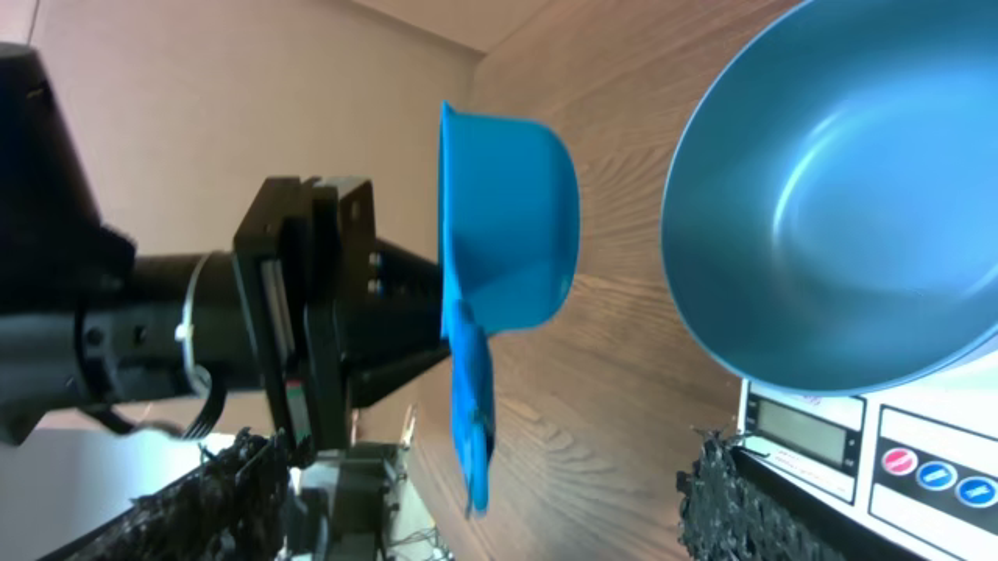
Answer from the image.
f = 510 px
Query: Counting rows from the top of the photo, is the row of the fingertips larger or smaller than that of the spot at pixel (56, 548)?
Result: The row number is smaller for the fingertips.
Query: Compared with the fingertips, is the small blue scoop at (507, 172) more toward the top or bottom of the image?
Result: The small blue scoop at (507, 172) is nearer the top of the image than the fingertips.
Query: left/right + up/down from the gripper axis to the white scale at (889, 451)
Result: Go 18.6cm right and 10.2cm down.
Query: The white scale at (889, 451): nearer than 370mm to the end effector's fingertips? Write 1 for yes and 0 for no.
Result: 1
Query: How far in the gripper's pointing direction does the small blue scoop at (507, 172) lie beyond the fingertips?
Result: That'd be 9.9cm.
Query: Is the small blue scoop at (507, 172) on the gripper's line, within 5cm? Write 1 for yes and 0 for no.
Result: 1
